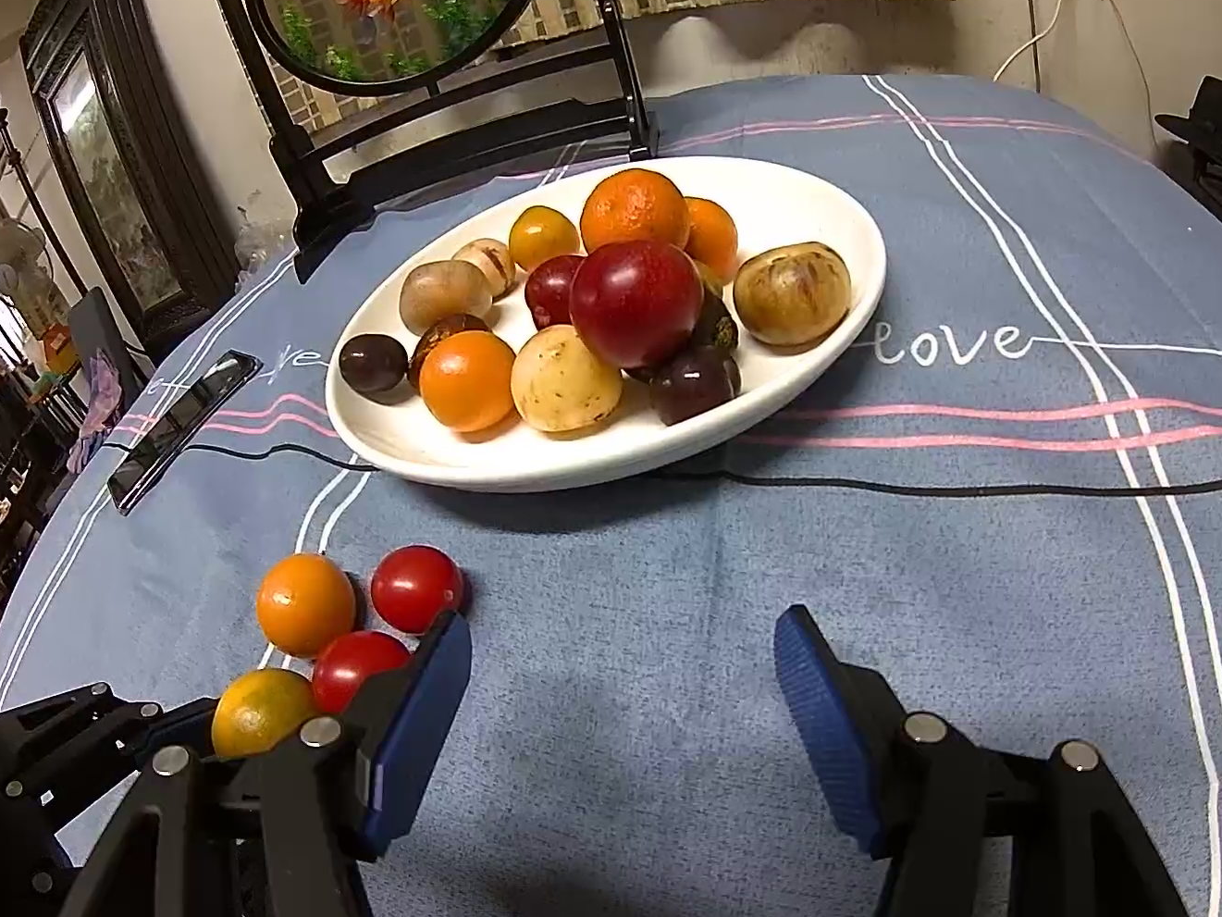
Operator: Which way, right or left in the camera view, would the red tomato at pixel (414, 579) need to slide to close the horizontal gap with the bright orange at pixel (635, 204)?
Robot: right
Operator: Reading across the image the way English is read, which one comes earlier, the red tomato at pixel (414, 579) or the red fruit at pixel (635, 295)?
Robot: the red tomato
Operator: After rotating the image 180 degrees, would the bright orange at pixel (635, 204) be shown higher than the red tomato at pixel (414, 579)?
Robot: no
